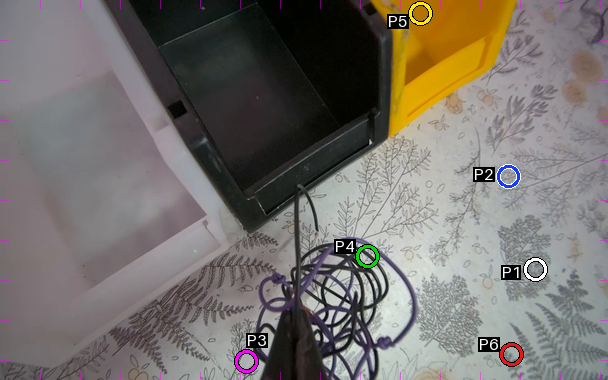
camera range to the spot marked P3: 0.15 m
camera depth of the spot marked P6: 0.17 m
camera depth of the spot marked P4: 0.17 m
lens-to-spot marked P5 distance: 0.19 m
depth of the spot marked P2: 0.19 m
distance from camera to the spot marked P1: 0.18 m
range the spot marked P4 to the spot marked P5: 0.21 m
